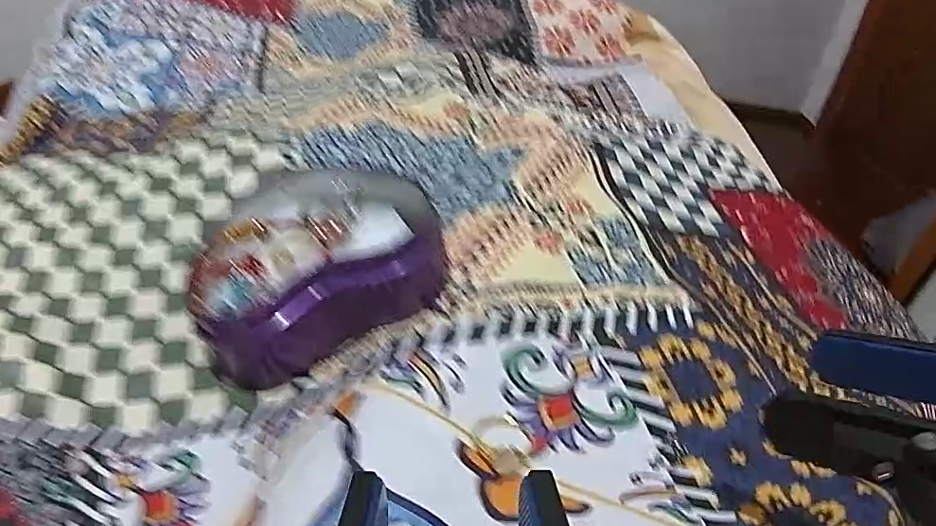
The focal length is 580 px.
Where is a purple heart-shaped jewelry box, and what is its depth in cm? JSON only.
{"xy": [318, 281], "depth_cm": 19.4}
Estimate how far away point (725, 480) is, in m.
0.173
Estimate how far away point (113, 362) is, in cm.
21.0
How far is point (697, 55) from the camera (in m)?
1.625
